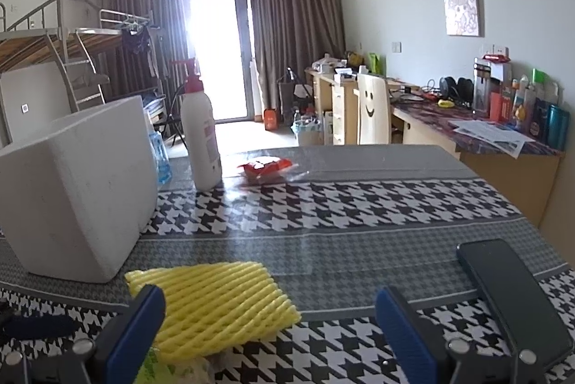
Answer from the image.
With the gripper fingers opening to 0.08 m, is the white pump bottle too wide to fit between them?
No
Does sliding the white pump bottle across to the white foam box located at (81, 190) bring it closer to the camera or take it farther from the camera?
Closer
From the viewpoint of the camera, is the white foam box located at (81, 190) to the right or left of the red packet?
Left
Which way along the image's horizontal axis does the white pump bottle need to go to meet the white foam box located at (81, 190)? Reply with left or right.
Left
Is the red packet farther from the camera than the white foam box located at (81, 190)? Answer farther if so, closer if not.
Farther
